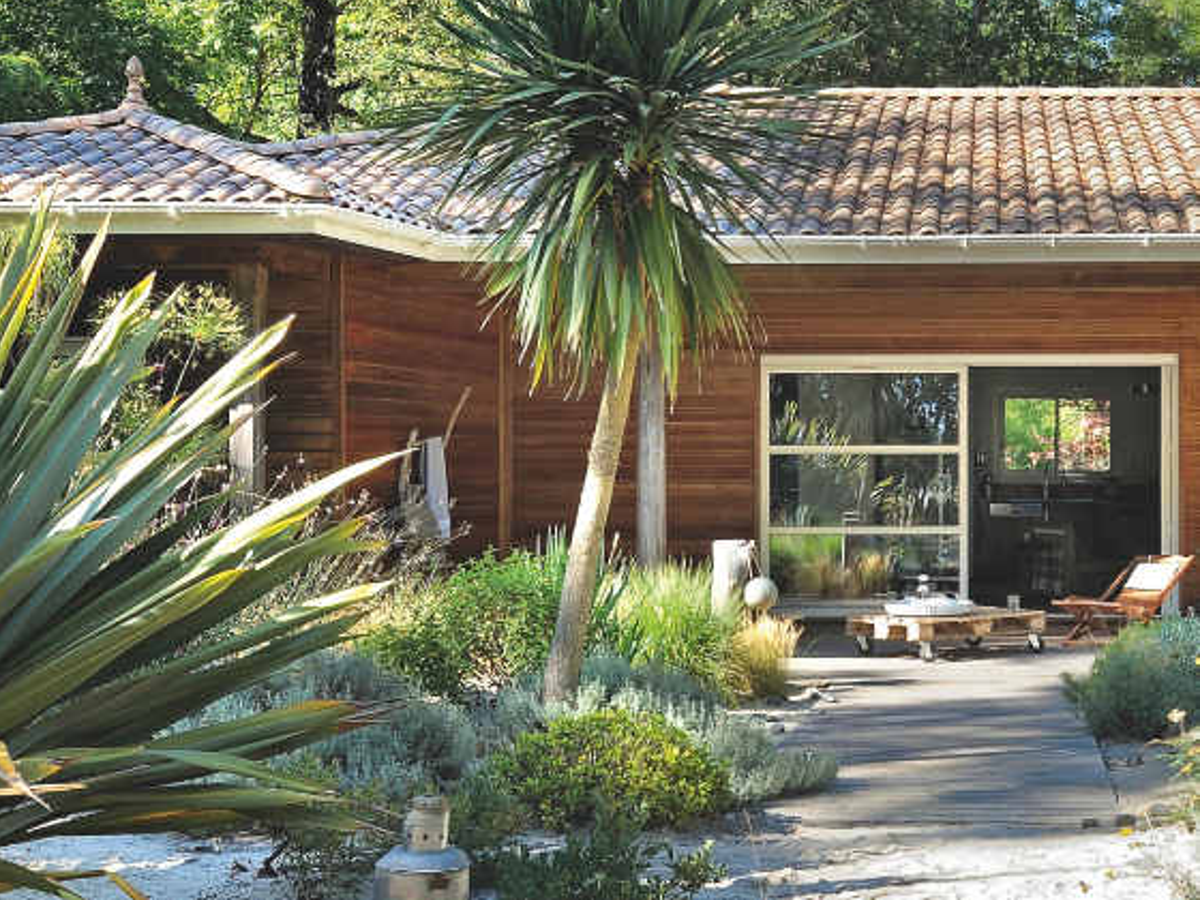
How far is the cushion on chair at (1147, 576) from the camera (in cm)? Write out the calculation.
Endpoints: (1128, 576), (1173, 577)
True span ≈ 30.8 cm
Apparent span = sqrt((1173 - 1128)^2 + (577 - 576)^2) = 45 px
Focal length ≈ 1610 px
Distance = focal length * true span / apparent span = 1610 * 30.8 / 45 = 1102.0 cm
